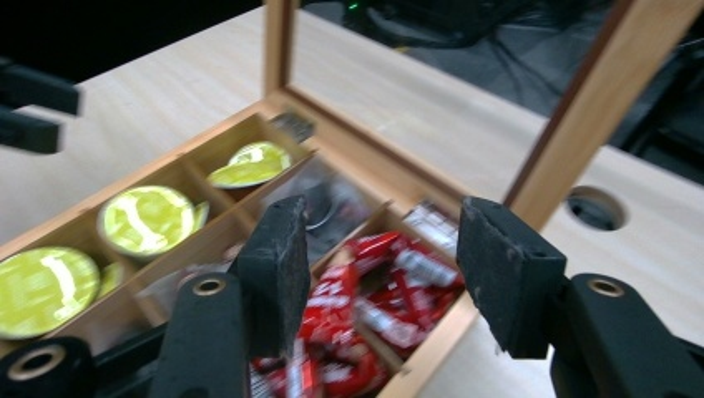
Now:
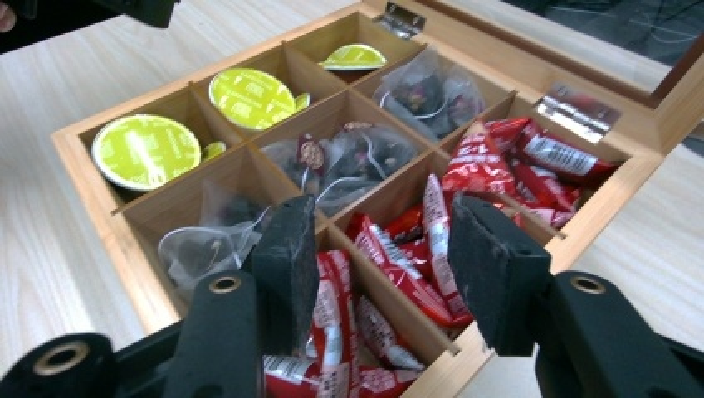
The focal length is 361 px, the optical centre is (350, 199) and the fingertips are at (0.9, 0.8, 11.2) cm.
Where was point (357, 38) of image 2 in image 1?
[260, 135]
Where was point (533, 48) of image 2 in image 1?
[404, 161]
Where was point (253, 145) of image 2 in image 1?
[135, 284]
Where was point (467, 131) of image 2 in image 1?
[334, 258]
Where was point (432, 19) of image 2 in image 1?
[322, 123]
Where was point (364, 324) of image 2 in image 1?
out of view
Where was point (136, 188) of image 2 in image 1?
[21, 336]
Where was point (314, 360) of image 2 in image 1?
out of view
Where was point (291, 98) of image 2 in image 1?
[189, 211]
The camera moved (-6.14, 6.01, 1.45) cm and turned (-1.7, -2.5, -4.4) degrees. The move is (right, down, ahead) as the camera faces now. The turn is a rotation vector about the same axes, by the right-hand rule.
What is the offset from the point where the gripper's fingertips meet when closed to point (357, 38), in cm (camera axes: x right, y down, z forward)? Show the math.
Match in image 1: (260, 135)
Lens distortion: small
Without the rotation = (260, 135) rotated by (1.7, 2.5, 4.4) degrees = (282, 118)
Parallax in y = 118 - 38 = 80 px
Pixels from centre = 118 - 199 = -81 px
Depth = (focal length * move down - pixels from centre * move ahead) / parallax = (361 * 6.01 - (-81) * 1.45) / 80 = (2169.61 - (-117.45)) / 80 = 2287.06 / 80 = 28.6 cm
Right of the camera = (x - centre x) * depth / focal length = (357 - 350) * 28.6 / 361 = 0.6 cm
Down from the camera = (y - centre y) * depth / focal length = (38 - 199) * 28.6 / 361 = -12.8 cm
Offset = (right, down, depth) - fingertips = (0.6, -12.8, 28.6) - (0.9, 0.8, 11.2) = (-0.3, -13.6, 17.4) cm
Between the fingers? no
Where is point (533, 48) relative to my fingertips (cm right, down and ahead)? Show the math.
Match in image 1: (404, 161)
Lens distortion: small
Without the rotation = (404, 161) rotated by (1.7, 2.5, 4.4) degrees = (424, 155)
Parallax in x = 424 - 533 = -109 px
Pixels from centre = 424 - 350 = 74 px
Depth = (focal length * move right - pixels from centre * move ahead) / parallax = (361 * (-6.14) - 74 * 1.45) / (-109) = (-2216.54 - 107.3) / (-109) = -2323.84 / (-109) = 21.3 cm
Right of the camera: about 10.9 cm
Down from the camera: about -9.0 cm
Offset = (right, down, depth) - fingertips = (10.9, -9.0, 21.3) - (0.9, 0.8, 11.2) = (10.0, -9.8, 10.1) cm
Between the fingers? no
